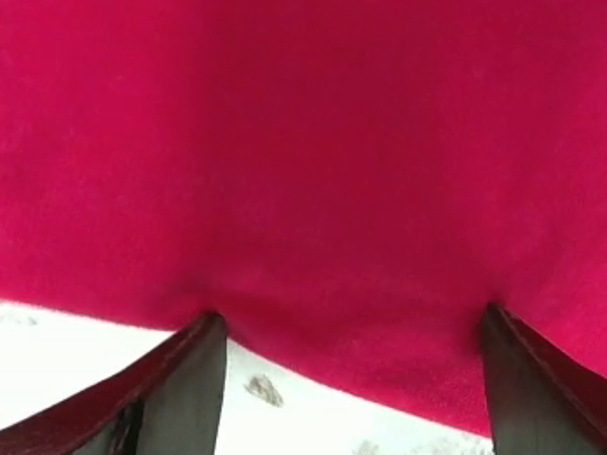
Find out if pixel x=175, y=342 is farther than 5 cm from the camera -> yes
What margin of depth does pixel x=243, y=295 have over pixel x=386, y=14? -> It's 2.7 cm deeper.
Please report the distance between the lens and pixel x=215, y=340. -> 13.8 cm from the camera.
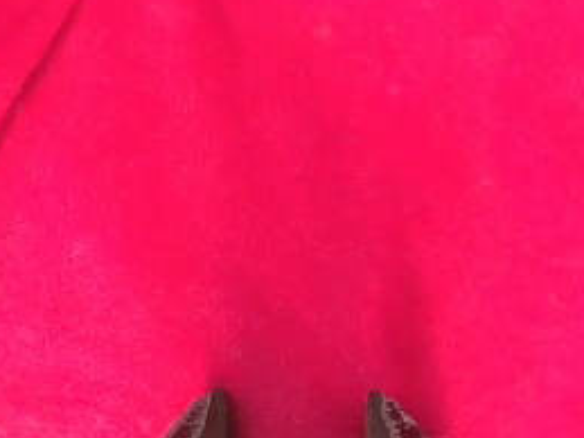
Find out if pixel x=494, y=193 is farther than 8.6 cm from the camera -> yes
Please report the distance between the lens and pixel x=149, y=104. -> 14.4 cm from the camera.
